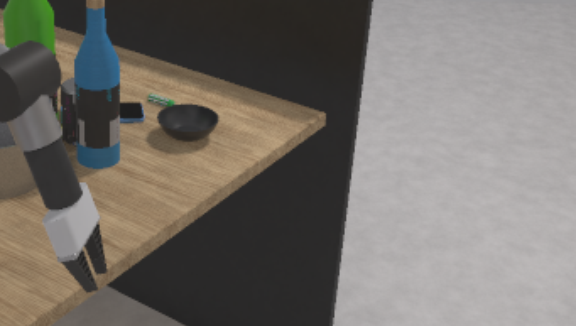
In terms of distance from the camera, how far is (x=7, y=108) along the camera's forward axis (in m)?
0.889

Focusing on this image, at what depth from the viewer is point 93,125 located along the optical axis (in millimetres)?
1506

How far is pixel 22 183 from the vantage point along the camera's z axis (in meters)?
1.445

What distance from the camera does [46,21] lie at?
59.89 inches

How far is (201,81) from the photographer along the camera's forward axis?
189.2cm

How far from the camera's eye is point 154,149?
162.3 cm

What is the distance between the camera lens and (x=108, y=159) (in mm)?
1547
